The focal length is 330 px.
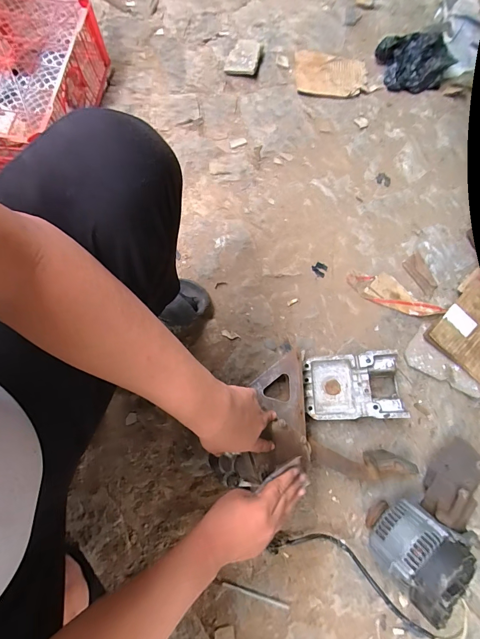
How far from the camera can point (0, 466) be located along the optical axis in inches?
11.19

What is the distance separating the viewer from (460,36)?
0.85 metres

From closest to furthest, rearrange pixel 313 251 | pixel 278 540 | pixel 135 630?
pixel 135 630, pixel 278 540, pixel 313 251

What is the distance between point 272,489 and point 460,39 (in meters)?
1.18

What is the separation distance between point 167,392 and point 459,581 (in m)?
0.58

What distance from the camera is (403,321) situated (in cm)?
76.4

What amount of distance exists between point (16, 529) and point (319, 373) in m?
0.58

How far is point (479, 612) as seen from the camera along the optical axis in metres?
0.66

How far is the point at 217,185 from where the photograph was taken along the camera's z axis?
2.717 ft

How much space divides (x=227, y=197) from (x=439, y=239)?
532 millimetres

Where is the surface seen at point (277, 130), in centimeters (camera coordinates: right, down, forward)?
(9.4, -47.7, 82.7)

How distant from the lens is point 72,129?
11.32 inches

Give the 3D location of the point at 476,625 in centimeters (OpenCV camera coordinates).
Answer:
(46.2, 60.0, 64.1)

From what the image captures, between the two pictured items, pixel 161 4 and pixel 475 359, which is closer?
pixel 475 359

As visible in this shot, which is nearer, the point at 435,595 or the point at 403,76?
the point at 435,595

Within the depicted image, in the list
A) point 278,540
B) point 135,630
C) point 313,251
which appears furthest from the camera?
point 313,251

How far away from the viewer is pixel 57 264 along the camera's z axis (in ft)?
0.83

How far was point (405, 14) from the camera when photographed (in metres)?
0.86

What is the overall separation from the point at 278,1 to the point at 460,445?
1.17m

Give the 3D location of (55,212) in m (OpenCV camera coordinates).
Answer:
(-0.160, -0.093, 0.284)

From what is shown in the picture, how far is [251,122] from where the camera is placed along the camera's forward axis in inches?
33.02

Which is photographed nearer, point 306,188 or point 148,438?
point 148,438

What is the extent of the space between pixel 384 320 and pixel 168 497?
2.034 ft
